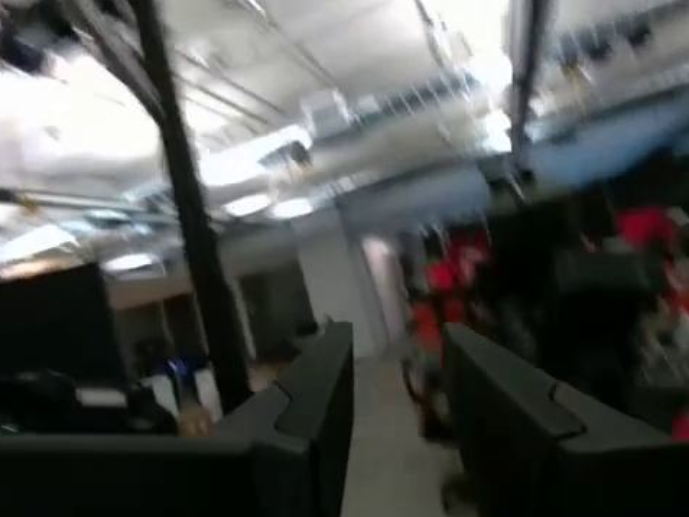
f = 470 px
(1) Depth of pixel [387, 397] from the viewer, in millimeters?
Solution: 4970
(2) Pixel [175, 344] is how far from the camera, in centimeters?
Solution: 513.8
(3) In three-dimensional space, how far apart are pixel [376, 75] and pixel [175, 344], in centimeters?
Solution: 349.0
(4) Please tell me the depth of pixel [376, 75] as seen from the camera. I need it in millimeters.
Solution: 3960
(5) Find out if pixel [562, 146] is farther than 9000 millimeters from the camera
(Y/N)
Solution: N
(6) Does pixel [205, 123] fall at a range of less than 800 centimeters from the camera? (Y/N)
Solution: Y
